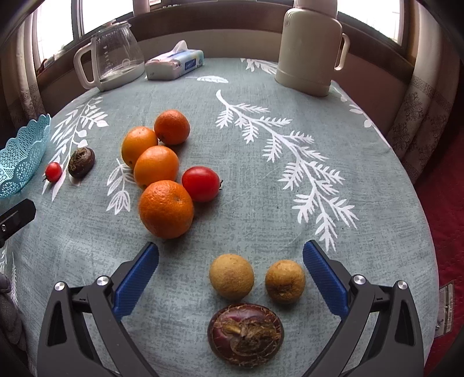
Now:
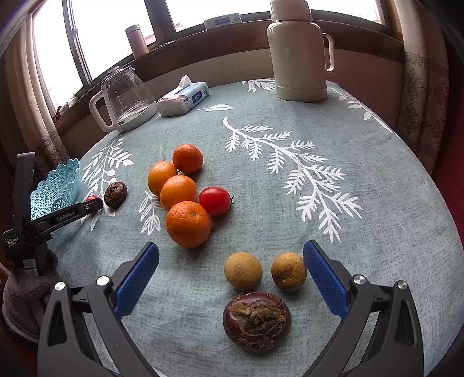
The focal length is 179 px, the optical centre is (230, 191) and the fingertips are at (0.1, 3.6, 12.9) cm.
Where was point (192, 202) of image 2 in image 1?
[174, 183]
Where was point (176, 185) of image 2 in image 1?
[156, 158]
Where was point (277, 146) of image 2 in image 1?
[274, 132]
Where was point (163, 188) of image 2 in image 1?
[140, 159]
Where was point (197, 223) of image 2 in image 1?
[180, 211]
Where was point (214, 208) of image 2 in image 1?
[199, 192]
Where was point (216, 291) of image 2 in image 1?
[196, 296]
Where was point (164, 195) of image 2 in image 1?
[141, 168]
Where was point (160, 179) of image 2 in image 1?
[137, 147]
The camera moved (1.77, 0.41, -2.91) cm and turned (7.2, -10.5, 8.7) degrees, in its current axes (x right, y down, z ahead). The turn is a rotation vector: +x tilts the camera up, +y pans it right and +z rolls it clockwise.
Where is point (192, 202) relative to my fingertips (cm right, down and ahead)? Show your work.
Same point in image 1: (174, 183)
Lens distortion: small
Corrected for the turn = (174, 183) rotated by (-7.2, 10.5, -8.7) degrees = (209, 211)
Disparity in x = 209 - 192 = 17 px
Pixels from centre = 209 - 230 = -21 px
Depth = (focal length * move right - pixels from centre * move ahead) / disparity = (179 * 1.77 - (-21) * (-2.91)) / 17 = (316.83 - 61.11) / 17 = 255.72 / 17 = 15.0 cm
Right of the camera = (x - centre x) * depth / focal length = (192 - 230) * 15.0 / 179 = -3.2 cm
Down from the camera = (y - centre y) * depth / focal length = (202 - 191) * 15.0 / 179 = 0.9 cm
Offset = (right, down, depth) - fingertips = (-3.2, 0.9, 15.0) - (0.1, 3.6, 12.9) = (-3.3, -2.7, 2.1) cm
Is that point where the fingertips would close? no
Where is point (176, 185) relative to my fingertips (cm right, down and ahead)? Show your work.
Same point in image 1: (156, 158)
Lens distortion: too large to triangulate
Estimated depth ≈ 17.0 cm
Right of the camera ≈ -5.3 cm
Down from the camera ≈ -0.6 cm
Offset = (right, down, depth) - fingertips = (-5.3, -0.6, 17.0) - (0.1, 3.6, 12.9) = (-5.4, -4.2, 4.1) cm
Is that point where the fingertips would close? no
